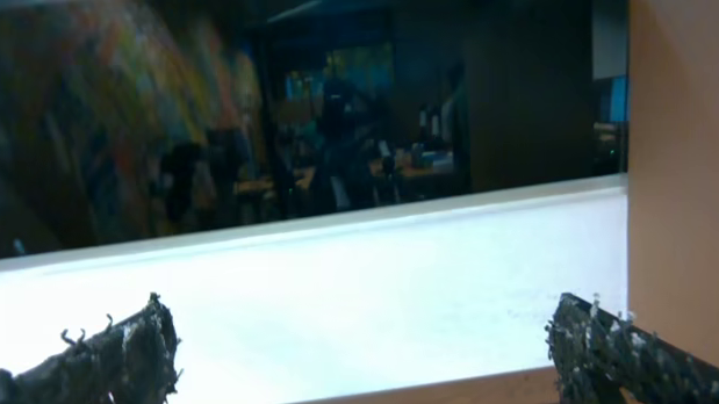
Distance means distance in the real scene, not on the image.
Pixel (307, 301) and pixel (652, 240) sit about 63.2 cm from each other.
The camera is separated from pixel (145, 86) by 76.0 cm.
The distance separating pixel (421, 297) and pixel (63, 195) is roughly 77.9 cm.
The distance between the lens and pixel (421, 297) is 73.3 cm.
